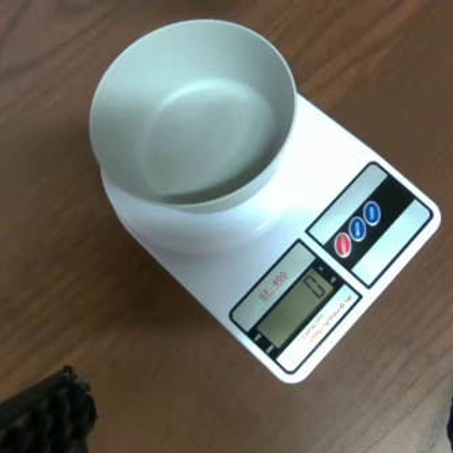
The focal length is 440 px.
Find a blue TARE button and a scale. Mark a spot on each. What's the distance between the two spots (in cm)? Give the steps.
Blue TARE button: at (372, 208), depth: about 29.1 cm
Scale: at (287, 260), depth: about 28.6 cm
Offset in the image plane: about 6.5 cm
Depth offset = 29.1 - 28.6 = 0.5 cm
Distance = sqrt(offset in the image plane^2 + depth offset^2) = sqrt(6.5^2 + 0.5^2) = 6.5 cm
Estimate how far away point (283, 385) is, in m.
0.285
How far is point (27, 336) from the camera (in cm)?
30.9
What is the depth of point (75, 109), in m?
0.355
